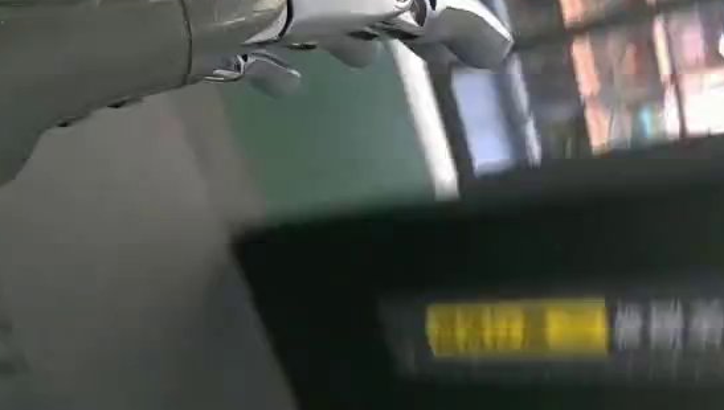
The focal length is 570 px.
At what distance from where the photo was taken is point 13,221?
8.79 inches

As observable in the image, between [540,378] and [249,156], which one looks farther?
[249,156]

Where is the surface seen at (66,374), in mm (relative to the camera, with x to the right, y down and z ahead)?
(-122, 71, 235)

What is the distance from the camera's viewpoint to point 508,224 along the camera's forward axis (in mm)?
239

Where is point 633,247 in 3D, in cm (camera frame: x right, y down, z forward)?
(10.5, 1.7, 21.7)

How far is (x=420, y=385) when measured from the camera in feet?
0.96

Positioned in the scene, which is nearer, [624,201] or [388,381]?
[624,201]

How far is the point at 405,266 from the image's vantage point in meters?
0.27

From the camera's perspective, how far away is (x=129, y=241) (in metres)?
0.27

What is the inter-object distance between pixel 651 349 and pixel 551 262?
0.173ft

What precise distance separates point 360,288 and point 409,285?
2.9 cm

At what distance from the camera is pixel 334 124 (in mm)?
456

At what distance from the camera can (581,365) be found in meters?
0.24

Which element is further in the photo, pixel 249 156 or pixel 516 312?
pixel 249 156

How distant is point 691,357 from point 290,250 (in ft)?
0.63

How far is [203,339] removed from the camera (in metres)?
0.30

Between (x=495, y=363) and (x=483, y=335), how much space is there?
15mm

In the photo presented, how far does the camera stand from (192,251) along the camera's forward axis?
1.000ft

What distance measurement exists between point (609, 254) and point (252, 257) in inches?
7.48

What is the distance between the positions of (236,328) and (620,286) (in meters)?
0.21

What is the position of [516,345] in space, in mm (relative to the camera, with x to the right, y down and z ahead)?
(71, 64, 257)
